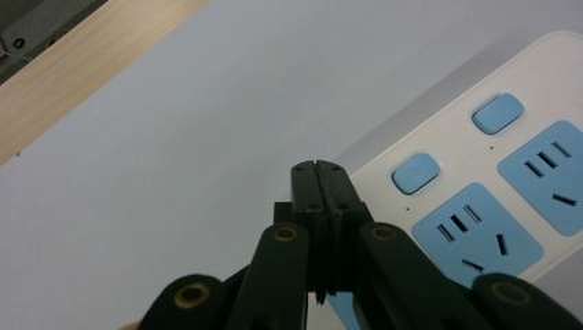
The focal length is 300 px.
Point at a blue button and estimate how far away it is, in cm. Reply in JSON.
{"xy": [502, 109], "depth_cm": 12.2}
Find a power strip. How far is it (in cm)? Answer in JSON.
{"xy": [475, 183], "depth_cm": 11.9}
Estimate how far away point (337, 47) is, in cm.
18.2
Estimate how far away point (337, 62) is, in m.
0.179
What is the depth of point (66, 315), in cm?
17.1
